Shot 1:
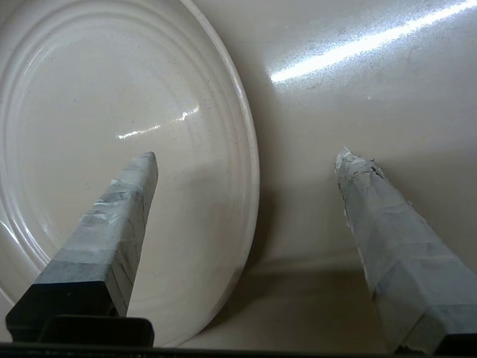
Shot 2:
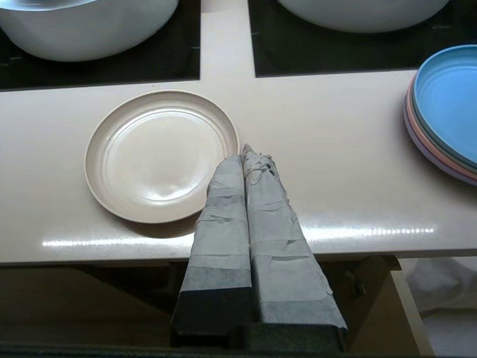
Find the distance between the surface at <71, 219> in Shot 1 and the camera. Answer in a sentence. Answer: Relative to the camera, the surface at <71, 219> in Shot 1 sits at a depth of 19.2 cm.
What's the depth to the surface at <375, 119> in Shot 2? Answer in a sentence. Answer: The distance from the camera to the surface at <375, 119> in Shot 2 is 44.7 cm.
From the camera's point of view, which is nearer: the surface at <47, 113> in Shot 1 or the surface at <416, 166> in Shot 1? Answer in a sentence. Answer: Checking the surface at <47, 113> in Shot 1 against the surface at <416, 166> in Shot 1, the one with less depth is the surface at <416, 166> in Shot 1.
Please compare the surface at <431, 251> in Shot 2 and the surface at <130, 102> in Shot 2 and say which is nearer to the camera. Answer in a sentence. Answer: Of the surface at <130, 102> in Shot 2 and the surface at <431, 251> in Shot 2, the one nearer the lens is the surface at <431, 251> in Shot 2.
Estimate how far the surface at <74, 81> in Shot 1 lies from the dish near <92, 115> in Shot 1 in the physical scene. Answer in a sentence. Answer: The distance separating the dish near <92, 115> in Shot 1 and the surface at <74, 81> in Shot 1 is roughly 2.2 cm.
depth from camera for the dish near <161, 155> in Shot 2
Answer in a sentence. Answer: The camera's distance to the dish near <161, 155> in Shot 2 comes out to 41.5 cm.
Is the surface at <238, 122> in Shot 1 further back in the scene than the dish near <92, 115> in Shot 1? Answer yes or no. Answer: no
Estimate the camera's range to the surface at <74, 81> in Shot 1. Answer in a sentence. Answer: The surface at <74, 81> in Shot 1 is at a depth of 17.4 cm.
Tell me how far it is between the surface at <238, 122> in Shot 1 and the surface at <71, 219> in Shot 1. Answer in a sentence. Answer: The surface at <71, 219> in Shot 1 lies at a distance from the surface at <238, 122> in Shot 1 of about 12.5 cm.
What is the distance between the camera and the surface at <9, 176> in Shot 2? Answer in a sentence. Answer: The camera is separated from the surface at <9, 176> in Shot 2 by 40.0 cm.
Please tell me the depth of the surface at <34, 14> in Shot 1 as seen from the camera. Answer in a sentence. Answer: The range from the camera to the surface at <34, 14> in Shot 1 is 16.3 cm.
